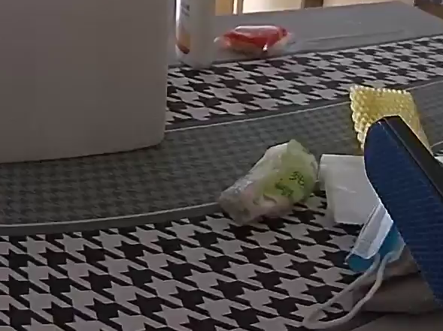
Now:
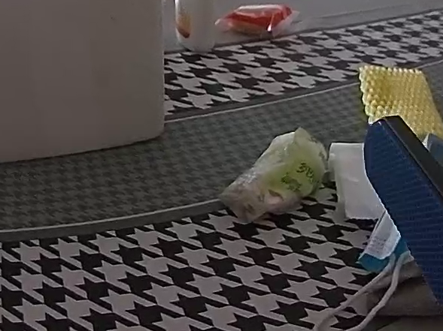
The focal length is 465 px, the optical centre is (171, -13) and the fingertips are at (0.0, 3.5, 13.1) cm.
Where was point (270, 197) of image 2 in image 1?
[265, 201]
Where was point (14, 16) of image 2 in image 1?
[30, 23]
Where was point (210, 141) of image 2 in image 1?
[208, 150]
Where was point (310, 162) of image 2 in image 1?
[302, 171]
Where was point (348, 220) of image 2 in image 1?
[336, 225]
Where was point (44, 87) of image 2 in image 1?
[53, 92]
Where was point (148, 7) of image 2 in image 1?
[154, 23]
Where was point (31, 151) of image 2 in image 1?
[34, 152]
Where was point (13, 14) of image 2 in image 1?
[29, 22]
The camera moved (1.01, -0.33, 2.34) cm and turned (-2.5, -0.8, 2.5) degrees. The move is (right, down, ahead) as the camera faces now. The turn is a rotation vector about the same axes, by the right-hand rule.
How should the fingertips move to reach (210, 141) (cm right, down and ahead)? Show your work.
Same point in image 1: (208, 150)
Lens distortion: too large to triangulate
Estimated depth ≈ 35.0 cm
Right of the camera ≈ 3.1 cm
Down from the camera ≈ 12.1 cm
From the fingertips = (right, down, depth) - fingertips = (3.1, 12.1, 35.0) - (0.0, 3.5, 13.1) = (3.1, 8.6, 21.9) cm
If I closed now, would that point be between the fingertips? no
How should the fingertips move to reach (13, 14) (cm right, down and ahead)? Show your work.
Same point in image 1: (29, 22)
Lens distortion: too large to triangulate
Estimated depth ≈ 28.9 cm
Right of the camera ≈ -10.3 cm
Down from the camera ≈ 1.8 cm
From the fingertips = (right, down, depth) - fingertips = (-10.3, 1.8, 28.9) - (0.0, 3.5, 13.1) = (-10.3, -1.7, 15.8) cm
If I closed now, would that point be between the fingertips? no
